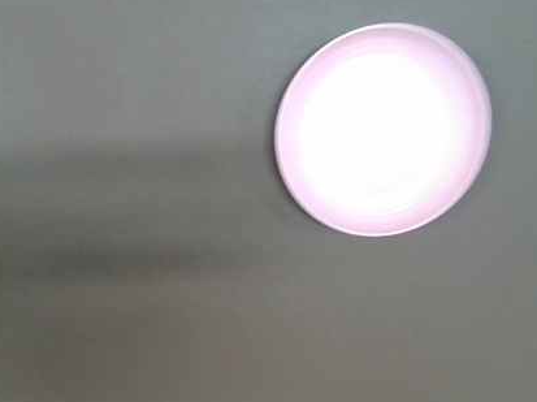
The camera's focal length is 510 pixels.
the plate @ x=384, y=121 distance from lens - 19.0 inches
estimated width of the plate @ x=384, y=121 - 7.8 inches
